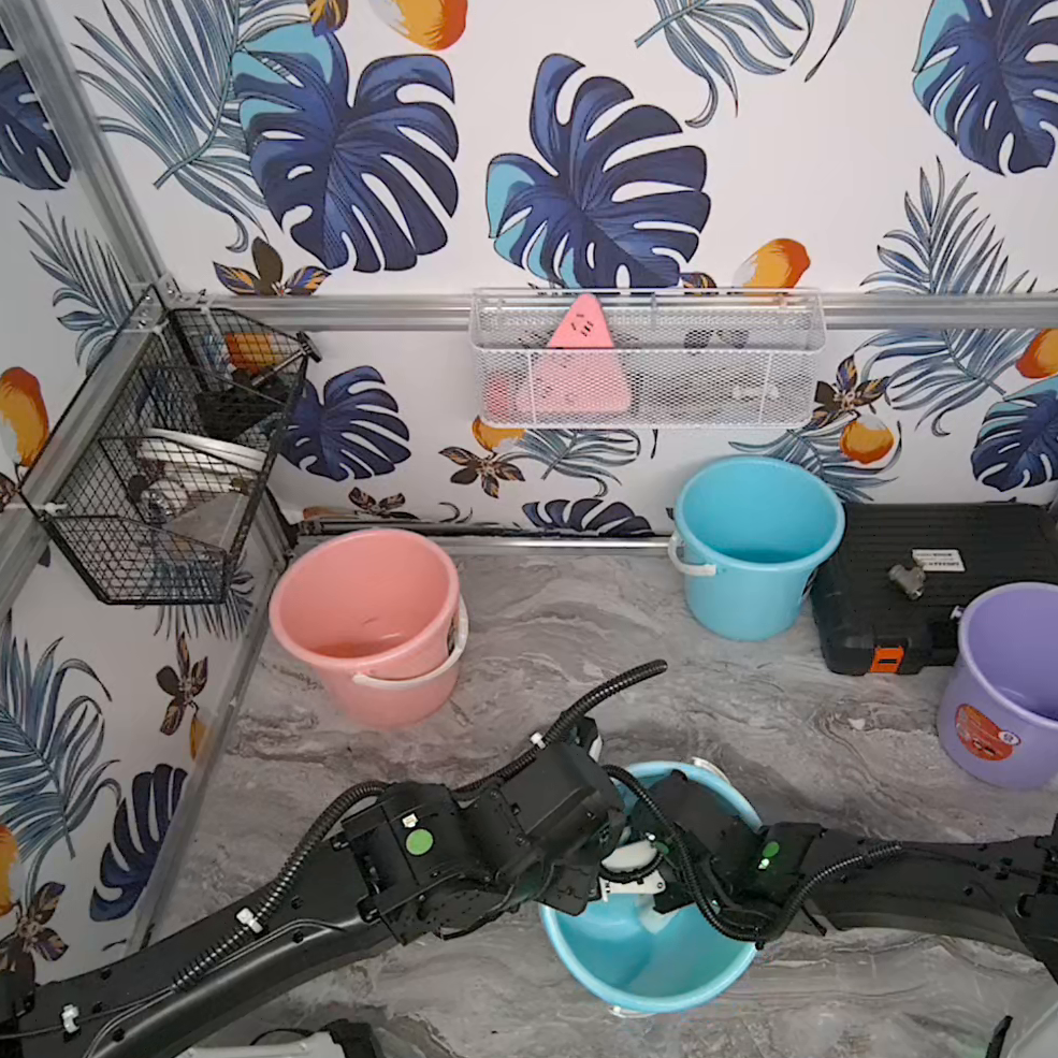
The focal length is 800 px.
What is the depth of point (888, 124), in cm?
80.5
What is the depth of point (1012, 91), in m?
0.786
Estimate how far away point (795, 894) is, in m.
0.588
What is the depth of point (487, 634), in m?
1.136
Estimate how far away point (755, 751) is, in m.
1.018
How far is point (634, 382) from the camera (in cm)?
97.5
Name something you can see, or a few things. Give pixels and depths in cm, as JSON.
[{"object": "purple plastic bucket", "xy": [1040, 674], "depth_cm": 88.2}, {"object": "pink triangle item", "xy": [580, 363], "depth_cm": 93.9}, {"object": "black wire basket", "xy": [155, 486], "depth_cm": 84.6}, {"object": "black tool case orange latches", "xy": [888, 595], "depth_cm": 108.2}, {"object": "silver metal pipe fitting", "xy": [912, 580], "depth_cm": 107.7}]
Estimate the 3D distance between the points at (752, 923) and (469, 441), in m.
0.774
